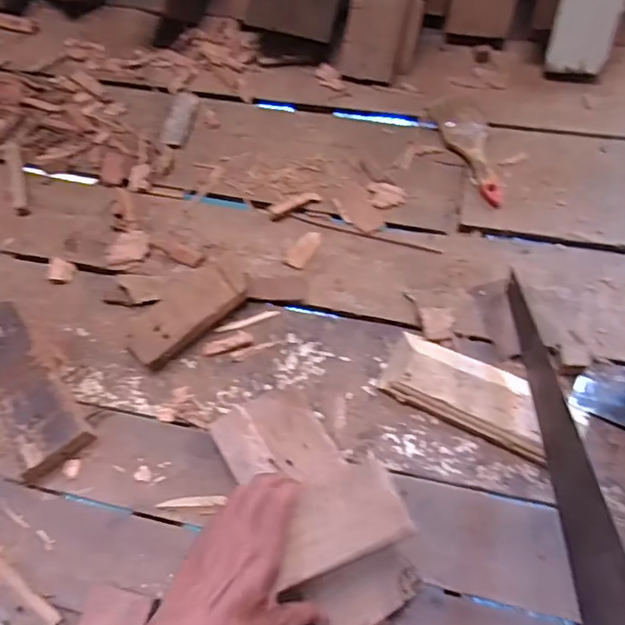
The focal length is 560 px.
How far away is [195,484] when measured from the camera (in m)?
0.64

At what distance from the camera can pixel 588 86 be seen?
84.9cm

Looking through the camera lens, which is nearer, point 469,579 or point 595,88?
point 469,579

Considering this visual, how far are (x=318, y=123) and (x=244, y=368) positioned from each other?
1.311ft

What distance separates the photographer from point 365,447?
0.64 meters

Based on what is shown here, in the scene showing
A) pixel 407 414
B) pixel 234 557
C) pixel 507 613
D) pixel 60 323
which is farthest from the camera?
pixel 60 323

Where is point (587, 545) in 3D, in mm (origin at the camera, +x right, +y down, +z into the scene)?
(222, 188, 460)

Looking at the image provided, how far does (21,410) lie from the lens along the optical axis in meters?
0.65

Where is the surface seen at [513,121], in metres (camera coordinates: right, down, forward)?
(0.299, -0.285, 0.835)

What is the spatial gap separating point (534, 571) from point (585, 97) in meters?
0.67

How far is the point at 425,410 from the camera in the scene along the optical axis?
2.127 feet

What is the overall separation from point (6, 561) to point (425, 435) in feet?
1.57

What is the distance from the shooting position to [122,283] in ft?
2.45

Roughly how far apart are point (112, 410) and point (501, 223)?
55.3 centimetres

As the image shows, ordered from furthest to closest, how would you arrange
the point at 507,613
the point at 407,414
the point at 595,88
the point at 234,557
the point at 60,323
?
the point at 595,88 > the point at 60,323 > the point at 407,414 > the point at 507,613 > the point at 234,557

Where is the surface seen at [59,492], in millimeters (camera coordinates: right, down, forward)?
(-288, 205, 642)

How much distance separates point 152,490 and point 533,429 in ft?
1.39

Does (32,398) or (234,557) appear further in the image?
(32,398)

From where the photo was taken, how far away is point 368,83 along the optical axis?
2.876 ft

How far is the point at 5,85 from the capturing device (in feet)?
3.02

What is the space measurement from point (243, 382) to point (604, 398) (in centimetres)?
41.9

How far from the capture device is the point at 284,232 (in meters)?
0.77

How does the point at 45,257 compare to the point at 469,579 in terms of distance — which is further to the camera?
the point at 45,257
